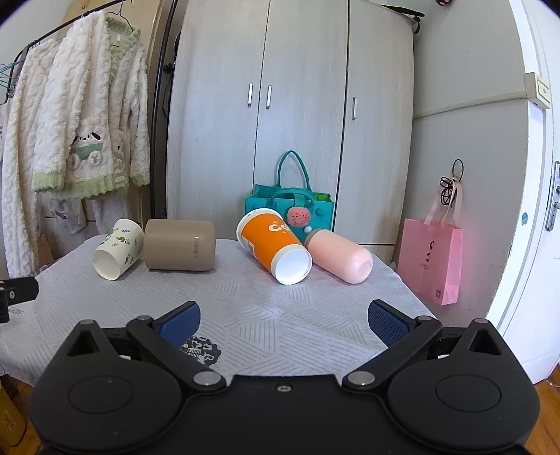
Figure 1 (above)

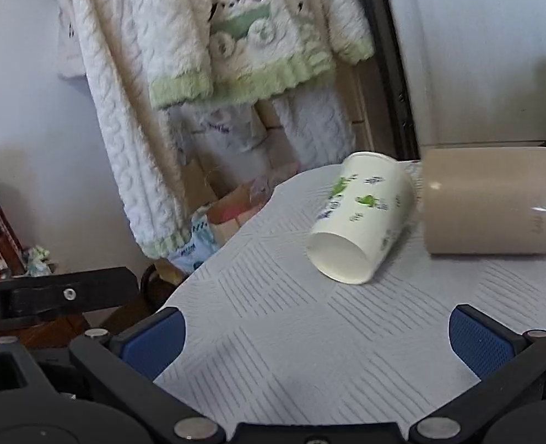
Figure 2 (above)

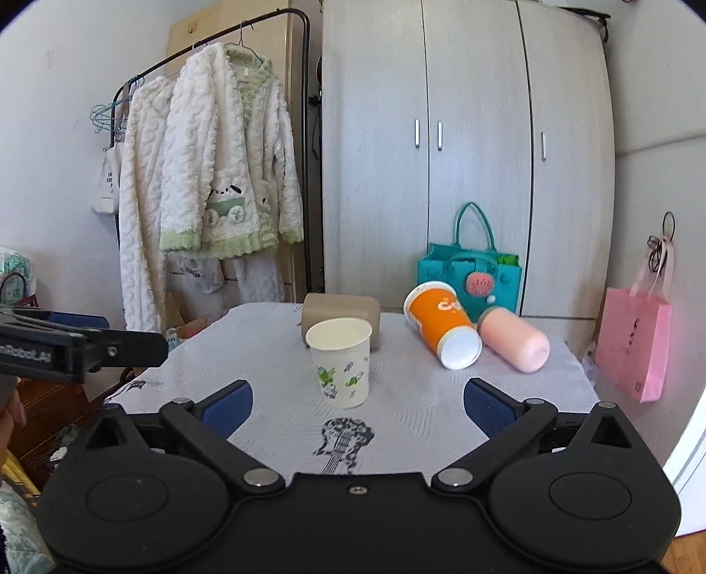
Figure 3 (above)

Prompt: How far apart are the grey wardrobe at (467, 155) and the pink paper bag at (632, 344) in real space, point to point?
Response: 76.6 centimeters

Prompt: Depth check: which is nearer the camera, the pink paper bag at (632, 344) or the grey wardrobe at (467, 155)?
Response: the pink paper bag

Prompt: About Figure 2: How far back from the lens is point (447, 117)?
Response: 86.0 centimeters

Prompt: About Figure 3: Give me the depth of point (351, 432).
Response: 30.6 centimeters

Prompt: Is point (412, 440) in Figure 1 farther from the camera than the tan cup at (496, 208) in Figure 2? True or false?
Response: false

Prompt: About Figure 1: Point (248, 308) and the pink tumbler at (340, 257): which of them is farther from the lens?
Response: the pink tumbler at (340, 257)

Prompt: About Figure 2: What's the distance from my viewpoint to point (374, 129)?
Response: 113.8 centimeters

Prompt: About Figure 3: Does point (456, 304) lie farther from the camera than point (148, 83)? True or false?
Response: false

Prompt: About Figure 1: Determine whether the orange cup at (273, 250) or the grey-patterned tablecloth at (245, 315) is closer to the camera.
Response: the grey-patterned tablecloth

